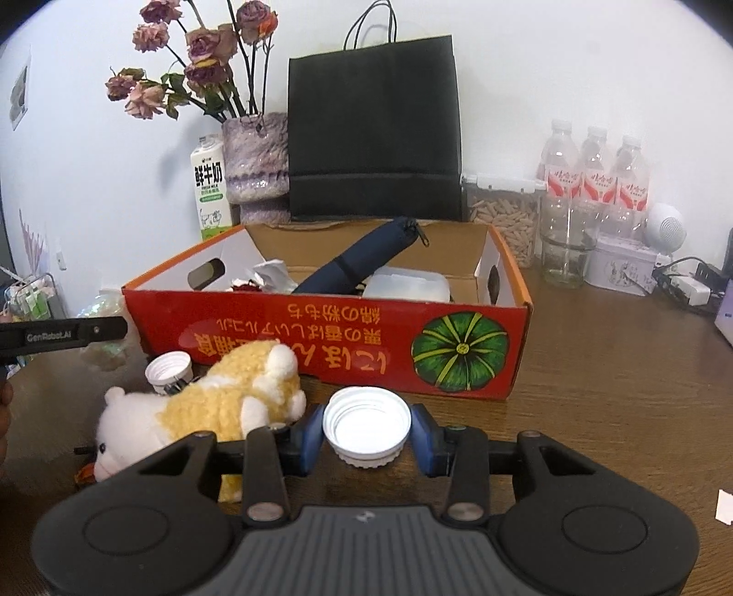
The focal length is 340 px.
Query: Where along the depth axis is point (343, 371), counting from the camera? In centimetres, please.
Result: The camera is 23.3 cm from point (343, 371).
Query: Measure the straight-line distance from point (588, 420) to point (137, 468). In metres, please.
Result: About 0.244 m apart.
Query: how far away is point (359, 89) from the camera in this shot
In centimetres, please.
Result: I'd estimate 39.4 cm.
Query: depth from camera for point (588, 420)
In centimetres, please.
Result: That's 19.2 cm.
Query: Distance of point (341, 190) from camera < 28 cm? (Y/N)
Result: N
